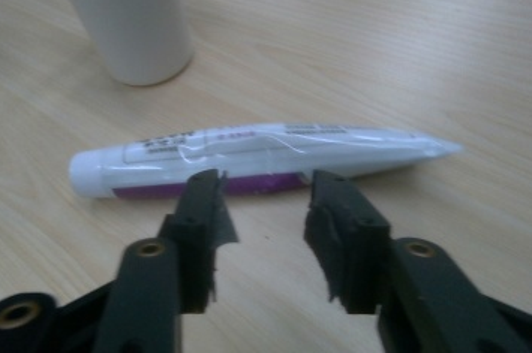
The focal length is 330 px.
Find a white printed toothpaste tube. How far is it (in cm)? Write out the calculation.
Position in the image: (268, 154)
Endpoints: (69, 170), (459, 146)
Span in the image = sqrt((459 - 69)^2 + (170 - 146)^2) = 391 px
Physical span: about 19.9 cm
Distance from the camera = focal length * physical span / span in the image = 330 * 19.9 / 391 = 16.8 cm
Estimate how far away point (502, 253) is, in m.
0.151
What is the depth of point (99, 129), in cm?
23.1
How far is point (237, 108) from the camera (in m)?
0.226
